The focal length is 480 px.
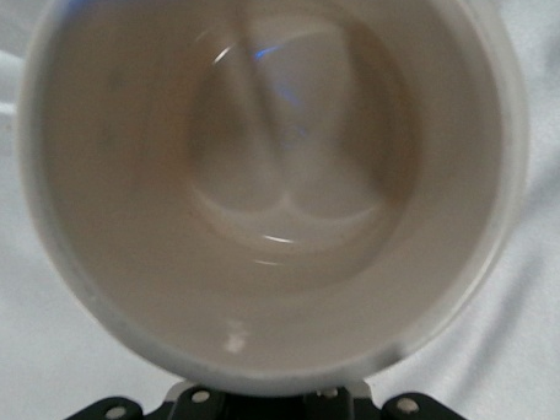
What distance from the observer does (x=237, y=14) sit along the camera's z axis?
0.157 m

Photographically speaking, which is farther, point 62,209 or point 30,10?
point 30,10

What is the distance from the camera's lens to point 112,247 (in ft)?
0.574

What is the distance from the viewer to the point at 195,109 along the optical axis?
0.577 ft

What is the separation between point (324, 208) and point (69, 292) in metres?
0.115

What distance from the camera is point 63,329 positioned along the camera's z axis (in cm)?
21.1

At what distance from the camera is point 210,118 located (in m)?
0.178

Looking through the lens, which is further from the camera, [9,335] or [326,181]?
[9,335]

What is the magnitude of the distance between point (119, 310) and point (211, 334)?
3.2 cm

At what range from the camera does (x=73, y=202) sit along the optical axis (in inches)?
6.40

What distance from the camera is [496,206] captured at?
0.219m

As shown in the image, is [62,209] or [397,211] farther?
[397,211]

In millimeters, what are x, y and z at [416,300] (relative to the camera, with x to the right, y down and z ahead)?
(58, 38, 202)

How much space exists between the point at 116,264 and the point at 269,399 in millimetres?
78

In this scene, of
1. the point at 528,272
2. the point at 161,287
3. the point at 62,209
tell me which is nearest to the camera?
the point at 62,209

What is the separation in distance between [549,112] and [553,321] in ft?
0.300

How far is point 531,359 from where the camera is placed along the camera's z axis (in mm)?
207

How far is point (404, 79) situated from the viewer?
177mm

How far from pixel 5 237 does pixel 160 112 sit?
9.2cm

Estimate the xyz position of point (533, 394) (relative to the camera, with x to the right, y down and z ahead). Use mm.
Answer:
(113, 83, 210)

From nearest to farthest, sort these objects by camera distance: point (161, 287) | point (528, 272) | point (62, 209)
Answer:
point (62, 209) < point (161, 287) < point (528, 272)

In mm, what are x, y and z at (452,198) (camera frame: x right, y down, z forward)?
(70, -5, 189)

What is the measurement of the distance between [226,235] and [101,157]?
0.055m
